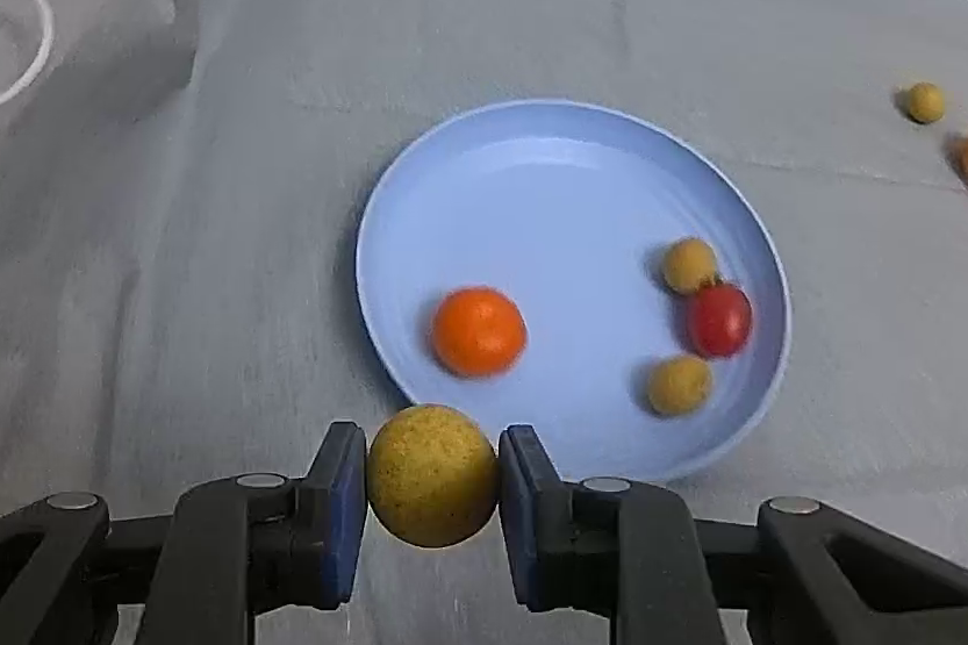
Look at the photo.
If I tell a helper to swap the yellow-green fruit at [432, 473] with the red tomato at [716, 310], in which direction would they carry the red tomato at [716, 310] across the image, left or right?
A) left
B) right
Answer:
A
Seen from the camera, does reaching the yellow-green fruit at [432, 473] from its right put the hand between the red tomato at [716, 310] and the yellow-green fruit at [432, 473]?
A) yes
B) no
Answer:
A
